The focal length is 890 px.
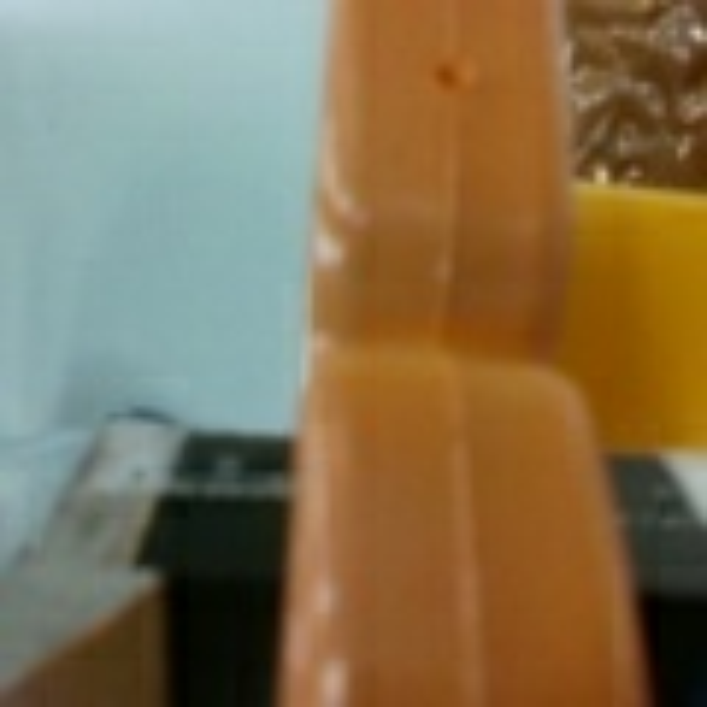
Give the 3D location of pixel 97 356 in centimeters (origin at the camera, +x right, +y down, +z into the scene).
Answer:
(-10.0, -0.9, 31.6)

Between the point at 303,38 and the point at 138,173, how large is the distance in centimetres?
9.8

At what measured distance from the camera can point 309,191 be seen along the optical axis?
198mm

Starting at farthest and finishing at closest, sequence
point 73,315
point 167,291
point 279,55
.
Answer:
1. point 73,315
2. point 167,291
3. point 279,55

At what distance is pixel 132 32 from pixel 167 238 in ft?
0.20

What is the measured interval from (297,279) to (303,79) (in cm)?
4.4

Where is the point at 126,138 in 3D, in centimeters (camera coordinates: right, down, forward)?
(-7.8, -7.5, 27.6)

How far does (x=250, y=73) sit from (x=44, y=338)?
0.19 meters

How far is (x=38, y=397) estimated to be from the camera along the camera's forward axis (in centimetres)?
37.9

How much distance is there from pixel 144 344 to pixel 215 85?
0.09 metres

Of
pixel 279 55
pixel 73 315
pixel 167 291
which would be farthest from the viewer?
pixel 73 315

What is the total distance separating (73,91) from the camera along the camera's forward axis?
310mm

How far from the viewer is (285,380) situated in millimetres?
216

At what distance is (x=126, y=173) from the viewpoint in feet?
0.92

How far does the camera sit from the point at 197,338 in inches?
9.84

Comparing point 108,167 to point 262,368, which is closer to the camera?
point 262,368

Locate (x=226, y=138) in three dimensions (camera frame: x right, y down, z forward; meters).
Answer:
(-0.039, -0.061, 0.225)

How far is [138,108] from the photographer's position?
26.7 cm

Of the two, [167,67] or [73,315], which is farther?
[73,315]

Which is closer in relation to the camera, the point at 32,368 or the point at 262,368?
the point at 262,368

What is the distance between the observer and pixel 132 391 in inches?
11.50

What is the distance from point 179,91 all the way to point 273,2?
0.05 m

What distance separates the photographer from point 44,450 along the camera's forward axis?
0.27 metres
